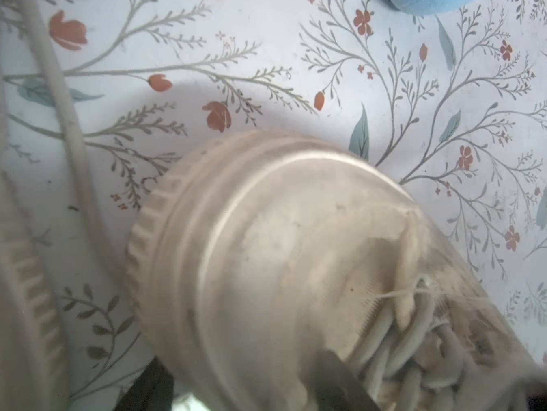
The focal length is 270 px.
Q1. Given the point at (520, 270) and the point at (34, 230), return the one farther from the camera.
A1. point at (520, 270)

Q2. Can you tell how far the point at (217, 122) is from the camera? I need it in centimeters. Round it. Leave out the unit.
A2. 10

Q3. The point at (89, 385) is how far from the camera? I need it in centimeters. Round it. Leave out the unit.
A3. 8

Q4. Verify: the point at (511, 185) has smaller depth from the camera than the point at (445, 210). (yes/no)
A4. no

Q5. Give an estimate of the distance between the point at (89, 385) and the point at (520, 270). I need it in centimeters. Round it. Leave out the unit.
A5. 25

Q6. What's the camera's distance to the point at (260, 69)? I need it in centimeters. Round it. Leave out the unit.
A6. 11

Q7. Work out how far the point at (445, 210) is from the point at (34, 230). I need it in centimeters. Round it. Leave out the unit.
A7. 19

